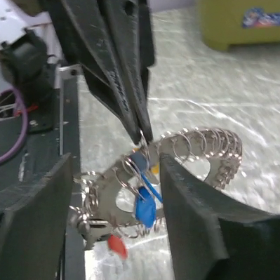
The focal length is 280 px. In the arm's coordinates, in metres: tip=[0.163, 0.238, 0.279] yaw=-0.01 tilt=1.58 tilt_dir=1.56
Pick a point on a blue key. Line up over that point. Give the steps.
Blue key: at (144, 204)
Where the gripper would land: (145, 275)
Gap right in the picture ≈ 0.013 m
Gap up in the picture ≈ -0.005 m (as if seen from straight overhead; perspective puts the point's pixel above the landing spot)
Picture right, in the arm's axes = (cos(yaw), sin(yaw)) = (cos(-0.01), sin(-0.01)) = (1.000, -0.010)
Picture up, in the arm's axes = (-sin(yaw), cos(yaw)) = (0.010, 1.000)
Move = gap right × picture right + gap up × picture up = 0.013 × (1.000, -0.010) + (-0.005) × (0.010, 1.000) = (0.013, -0.005) m
Target = tip + move = (0.163, 0.238) + (0.013, -0.005) = (0.176, 0.233) m
Length of the move = √(0.013² + (-0.005)²) = 0.014 m
Lined up before moving (within 0.02 m)? 0.014 < 0.02, so yes
